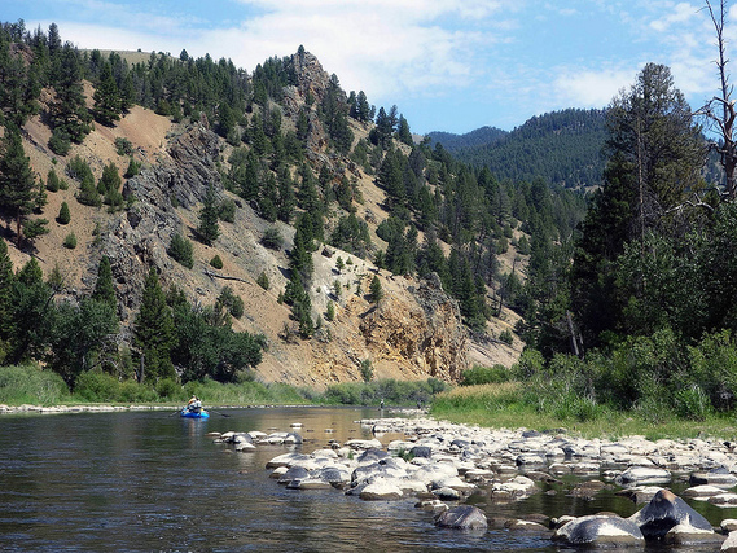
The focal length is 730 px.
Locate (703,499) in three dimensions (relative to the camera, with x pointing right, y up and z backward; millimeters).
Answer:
(5889, -3913, -12957)

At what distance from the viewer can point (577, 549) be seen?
985 centimetres

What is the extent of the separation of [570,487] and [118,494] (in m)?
8.99

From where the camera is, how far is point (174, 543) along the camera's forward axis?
1019 centimetres

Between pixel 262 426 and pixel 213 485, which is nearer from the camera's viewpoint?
pixel 213 485

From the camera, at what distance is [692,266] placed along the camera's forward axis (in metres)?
29.9

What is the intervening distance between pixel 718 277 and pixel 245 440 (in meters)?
19.5

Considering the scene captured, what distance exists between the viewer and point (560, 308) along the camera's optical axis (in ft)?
176

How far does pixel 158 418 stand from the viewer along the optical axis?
1672 inches

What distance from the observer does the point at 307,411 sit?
6071cm

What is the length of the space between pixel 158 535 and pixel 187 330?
70.3m

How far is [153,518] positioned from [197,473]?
5.89 m

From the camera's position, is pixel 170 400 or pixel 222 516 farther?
pixel 170 400

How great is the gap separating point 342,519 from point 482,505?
105 inches

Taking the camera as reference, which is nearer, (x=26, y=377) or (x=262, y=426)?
(x=262, y=426)

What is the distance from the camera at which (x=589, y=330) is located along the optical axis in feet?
155

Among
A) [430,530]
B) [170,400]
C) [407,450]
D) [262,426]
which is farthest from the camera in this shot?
[170,400]

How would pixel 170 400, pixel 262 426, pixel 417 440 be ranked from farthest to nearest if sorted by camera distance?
pixel 170 400, pixel 262 426, pixel 417 440

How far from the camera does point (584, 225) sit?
177 ft

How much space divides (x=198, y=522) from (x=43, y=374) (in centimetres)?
5369

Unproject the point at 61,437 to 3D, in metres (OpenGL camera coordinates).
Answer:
(-11.68, -6.11, -27.70)

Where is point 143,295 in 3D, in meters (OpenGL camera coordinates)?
(-24.49, -2.11, -79.26)

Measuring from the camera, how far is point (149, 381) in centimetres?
7268
